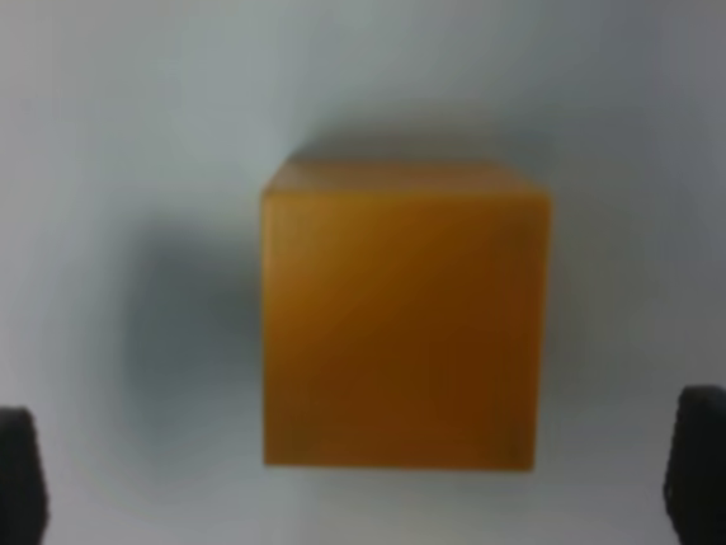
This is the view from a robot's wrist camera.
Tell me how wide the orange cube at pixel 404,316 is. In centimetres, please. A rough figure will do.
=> around 4 centimetres
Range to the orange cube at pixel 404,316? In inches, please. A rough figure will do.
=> around 4 inches
